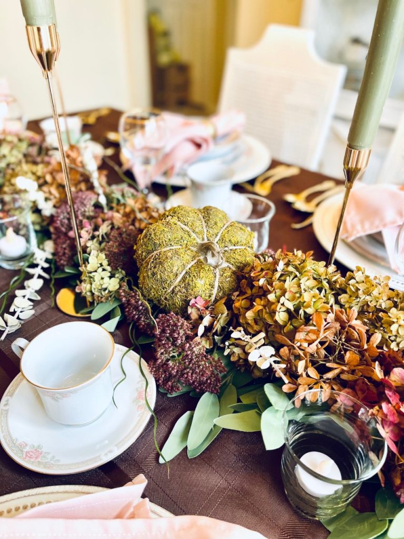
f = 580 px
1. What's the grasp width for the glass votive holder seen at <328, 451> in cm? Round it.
8 cm
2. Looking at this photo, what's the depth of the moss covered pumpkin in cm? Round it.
57 cm
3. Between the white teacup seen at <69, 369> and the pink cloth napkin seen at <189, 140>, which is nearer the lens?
The white teacup
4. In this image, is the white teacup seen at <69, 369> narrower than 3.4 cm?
Nope
